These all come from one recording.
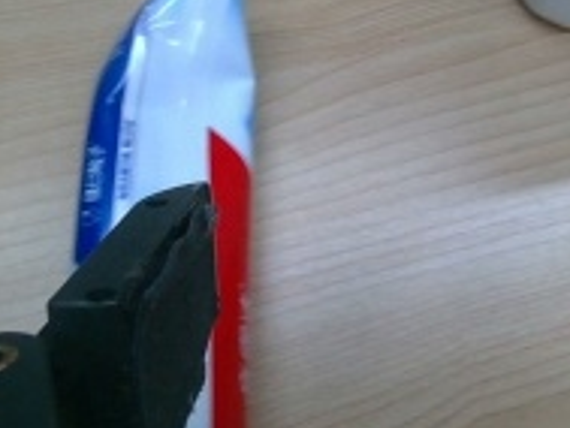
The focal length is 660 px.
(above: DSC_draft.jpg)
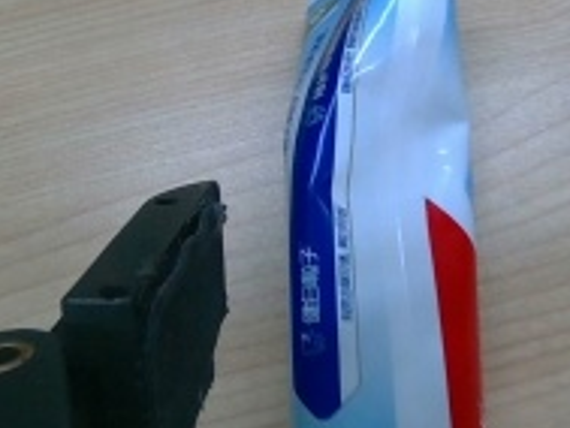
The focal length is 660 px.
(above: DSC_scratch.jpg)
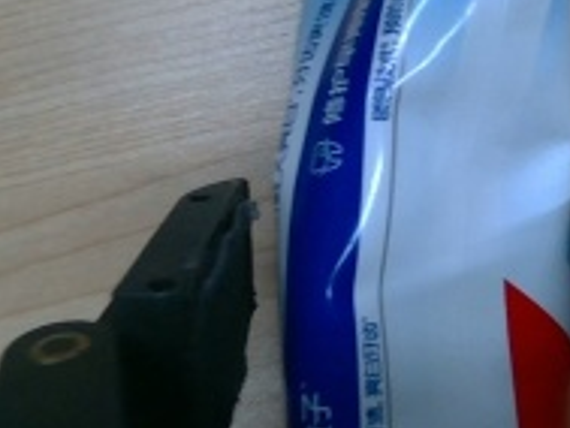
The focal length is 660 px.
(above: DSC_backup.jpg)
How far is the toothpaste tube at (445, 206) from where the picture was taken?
8.2 cm.
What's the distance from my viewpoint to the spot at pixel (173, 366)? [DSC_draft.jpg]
8.2 cm.
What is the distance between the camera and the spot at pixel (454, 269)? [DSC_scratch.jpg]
13.9 cm.
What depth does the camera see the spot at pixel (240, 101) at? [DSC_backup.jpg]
12.3 cm.
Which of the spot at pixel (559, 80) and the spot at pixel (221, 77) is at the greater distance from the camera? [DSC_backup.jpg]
The spot at pixel (221, 77).
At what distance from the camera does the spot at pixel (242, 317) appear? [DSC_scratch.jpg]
17.0 cm.
